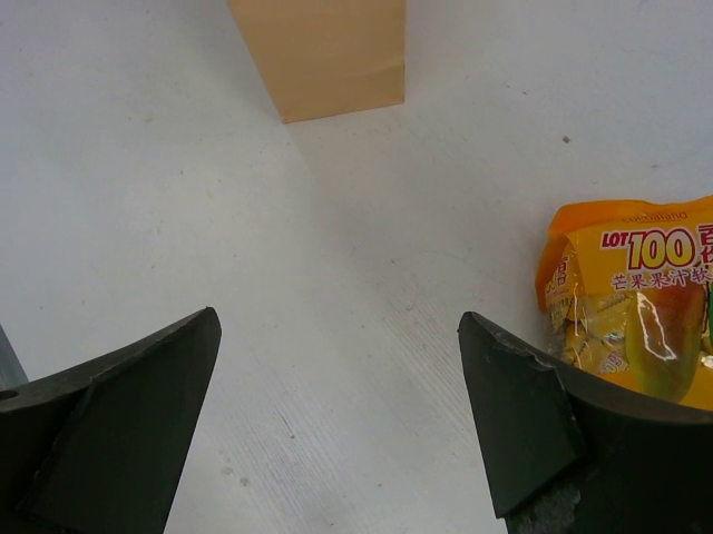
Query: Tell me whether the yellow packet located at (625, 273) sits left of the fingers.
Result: No.
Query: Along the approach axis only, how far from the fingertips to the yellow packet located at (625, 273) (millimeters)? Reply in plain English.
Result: Projected onto the approach axis, the distance from the fingertips to the yellow packet located at (625, 273) comes to 95 millimeters.
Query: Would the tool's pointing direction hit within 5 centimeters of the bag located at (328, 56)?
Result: Yes.
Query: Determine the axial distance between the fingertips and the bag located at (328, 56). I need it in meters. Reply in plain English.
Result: The bag located at (328, 56) lies ahead of the gripper tips, along the gripper axis, by 0.246 meters.
